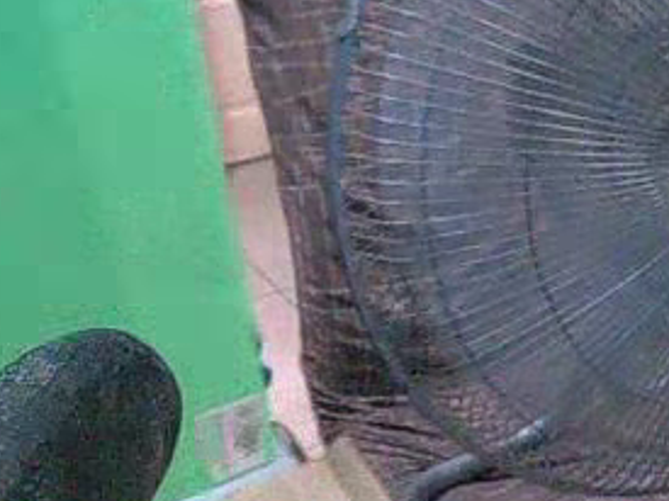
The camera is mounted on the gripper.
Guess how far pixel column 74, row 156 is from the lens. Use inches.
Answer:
11.1 inches
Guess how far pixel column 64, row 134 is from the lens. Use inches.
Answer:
11.0 inches
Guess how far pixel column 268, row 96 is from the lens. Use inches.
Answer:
33.7 inches
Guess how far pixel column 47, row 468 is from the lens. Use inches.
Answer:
2.9 inches
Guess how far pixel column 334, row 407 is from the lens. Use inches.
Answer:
36.1 inches
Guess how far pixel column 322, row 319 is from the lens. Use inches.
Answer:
35.1 inches
